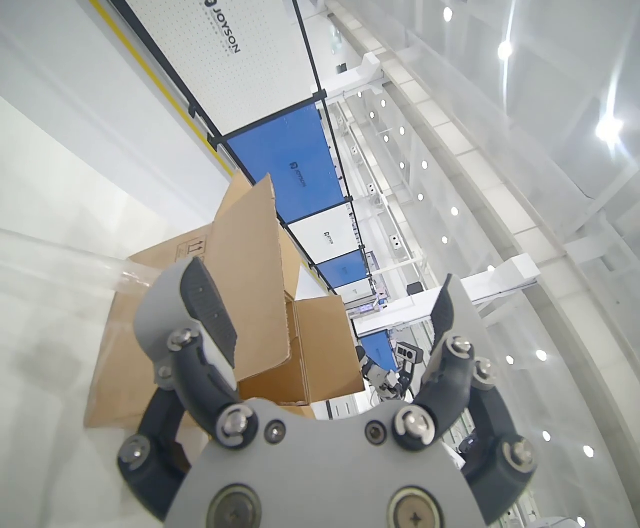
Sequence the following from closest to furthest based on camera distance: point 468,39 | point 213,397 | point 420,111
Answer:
point 213,397, point 468,39, point 420,111

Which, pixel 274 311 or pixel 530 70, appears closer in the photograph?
pixel 274 311

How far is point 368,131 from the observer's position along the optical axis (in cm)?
749.4

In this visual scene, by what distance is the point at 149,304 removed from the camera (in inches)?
3.16

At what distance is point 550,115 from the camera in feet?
11.454

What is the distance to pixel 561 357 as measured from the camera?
3.934 meters

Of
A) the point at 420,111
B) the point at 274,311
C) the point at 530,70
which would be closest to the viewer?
the point at 274,311

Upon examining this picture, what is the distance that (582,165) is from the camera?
3298mm

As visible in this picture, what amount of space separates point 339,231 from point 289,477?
12.384ft

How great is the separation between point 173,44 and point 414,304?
6.048 metres

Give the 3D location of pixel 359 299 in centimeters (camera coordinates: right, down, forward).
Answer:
(82.1, 87.6, 595.0)

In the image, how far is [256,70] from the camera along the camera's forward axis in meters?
1.794

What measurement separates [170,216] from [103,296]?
1.275 meters

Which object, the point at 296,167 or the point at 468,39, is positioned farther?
the point at 468,39

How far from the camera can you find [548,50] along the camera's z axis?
308.6cm

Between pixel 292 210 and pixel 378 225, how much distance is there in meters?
4.354

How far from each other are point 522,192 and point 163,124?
574.0 centimetres

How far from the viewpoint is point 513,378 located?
5268 mm

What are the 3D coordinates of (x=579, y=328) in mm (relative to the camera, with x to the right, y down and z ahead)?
(4065, 1040, 3540)

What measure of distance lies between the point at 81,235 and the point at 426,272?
24.188 ft

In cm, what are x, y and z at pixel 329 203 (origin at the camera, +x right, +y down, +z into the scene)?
(4.1, -82.0, 322.4)

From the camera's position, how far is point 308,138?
7.800 feet

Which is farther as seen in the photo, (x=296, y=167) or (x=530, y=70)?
(x=530, y=70)
